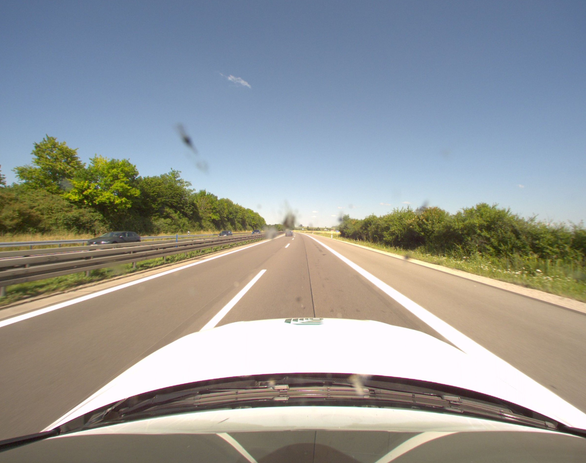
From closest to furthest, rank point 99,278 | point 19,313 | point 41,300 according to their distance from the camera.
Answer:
point 19,313 < point 41,300 < point 99,278

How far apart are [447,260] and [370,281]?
7866 millimetres

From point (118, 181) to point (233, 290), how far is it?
3291cm

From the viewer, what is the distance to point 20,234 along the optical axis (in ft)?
71.0

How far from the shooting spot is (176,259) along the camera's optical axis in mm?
12031

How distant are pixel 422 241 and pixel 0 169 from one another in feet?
202

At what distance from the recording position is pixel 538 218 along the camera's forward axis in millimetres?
10204

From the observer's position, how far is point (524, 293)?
5302mm

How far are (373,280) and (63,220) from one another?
32.4 meters

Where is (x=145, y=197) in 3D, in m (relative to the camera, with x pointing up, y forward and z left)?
(5.70, 41.15, 24.89)

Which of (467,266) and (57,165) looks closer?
(467,266)

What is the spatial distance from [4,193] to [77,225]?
6.52 metres

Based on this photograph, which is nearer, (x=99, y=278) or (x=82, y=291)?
(x=82, y=291)

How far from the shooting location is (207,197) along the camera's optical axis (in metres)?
67.4

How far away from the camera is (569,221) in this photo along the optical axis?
811 centimetres

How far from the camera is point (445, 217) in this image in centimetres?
1500

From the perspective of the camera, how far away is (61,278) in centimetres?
692

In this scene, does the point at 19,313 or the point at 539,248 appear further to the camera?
the point at 539,248

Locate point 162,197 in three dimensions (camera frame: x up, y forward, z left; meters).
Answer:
(5.93, 42.75, 22.95)

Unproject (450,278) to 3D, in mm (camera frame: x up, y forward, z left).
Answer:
(-1393, 7099, -4809)

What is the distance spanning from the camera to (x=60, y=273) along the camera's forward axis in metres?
6.32

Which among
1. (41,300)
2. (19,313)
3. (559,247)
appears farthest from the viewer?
(559,247)

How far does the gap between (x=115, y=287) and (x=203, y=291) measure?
2.77 m
